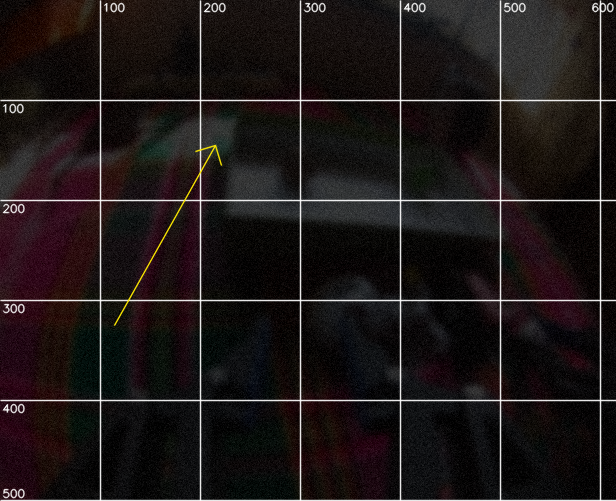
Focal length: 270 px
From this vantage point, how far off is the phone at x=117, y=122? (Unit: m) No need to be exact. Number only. 0.22
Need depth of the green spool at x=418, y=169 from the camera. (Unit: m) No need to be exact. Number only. 0.25
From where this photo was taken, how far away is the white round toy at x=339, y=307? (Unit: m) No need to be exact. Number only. 0.13
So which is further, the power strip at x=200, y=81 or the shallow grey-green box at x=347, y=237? power strip
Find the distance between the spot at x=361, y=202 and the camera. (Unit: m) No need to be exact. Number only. 0.22
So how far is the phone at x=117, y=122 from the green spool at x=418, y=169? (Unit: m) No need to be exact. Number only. 0.33
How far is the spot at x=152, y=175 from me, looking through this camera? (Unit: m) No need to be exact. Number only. 0.19
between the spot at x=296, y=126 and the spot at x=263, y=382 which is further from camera spot at x=296, y=126
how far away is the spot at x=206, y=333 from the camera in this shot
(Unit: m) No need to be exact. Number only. 0.12
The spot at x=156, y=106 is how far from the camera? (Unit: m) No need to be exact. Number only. 0.29
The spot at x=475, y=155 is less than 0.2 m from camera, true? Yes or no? no
